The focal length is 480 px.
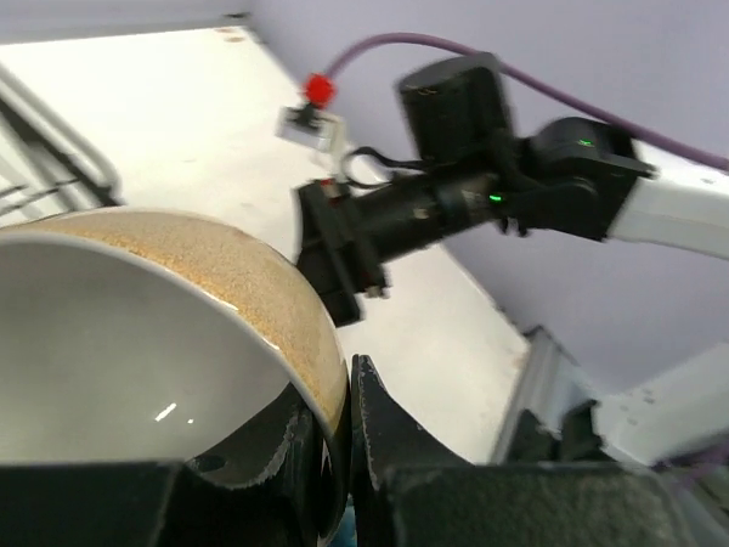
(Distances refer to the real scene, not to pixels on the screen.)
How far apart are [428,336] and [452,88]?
394 millimetres

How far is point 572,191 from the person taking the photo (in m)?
0.303

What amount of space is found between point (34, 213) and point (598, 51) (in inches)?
25.87

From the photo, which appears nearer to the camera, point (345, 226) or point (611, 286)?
point (345, 226)

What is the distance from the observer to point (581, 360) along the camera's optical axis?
814mm

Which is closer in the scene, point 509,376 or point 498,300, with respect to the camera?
point 509,376

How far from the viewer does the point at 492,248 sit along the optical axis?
2.613ft

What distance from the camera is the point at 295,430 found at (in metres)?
0.086

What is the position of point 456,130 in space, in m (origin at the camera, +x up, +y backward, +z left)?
(0.095, -0.316, -0.061)

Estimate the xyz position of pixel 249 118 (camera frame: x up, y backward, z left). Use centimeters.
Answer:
(20.8, -64.0, 15.5)

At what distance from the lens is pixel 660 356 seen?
74.8cm

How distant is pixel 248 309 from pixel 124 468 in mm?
59

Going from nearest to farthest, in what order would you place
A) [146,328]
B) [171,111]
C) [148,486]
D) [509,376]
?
[148,486]
[146,328]
[171,111]
[509,376]

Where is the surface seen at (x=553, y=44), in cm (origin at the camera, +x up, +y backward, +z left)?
(30.2, -62.1, -24.9)

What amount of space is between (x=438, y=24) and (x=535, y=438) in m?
0.591

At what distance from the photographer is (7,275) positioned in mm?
120

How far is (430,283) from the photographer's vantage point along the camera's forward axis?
2.309 feet

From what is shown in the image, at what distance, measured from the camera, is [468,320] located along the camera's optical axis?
71.1 centimetres

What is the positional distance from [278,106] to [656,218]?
54.1cm

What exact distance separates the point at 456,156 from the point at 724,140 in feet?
1.534

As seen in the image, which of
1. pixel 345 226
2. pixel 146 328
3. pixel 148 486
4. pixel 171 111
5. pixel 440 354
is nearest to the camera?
pixel 148 486

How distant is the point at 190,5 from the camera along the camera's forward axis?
2.127 ft

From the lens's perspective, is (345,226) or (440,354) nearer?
(345,226)
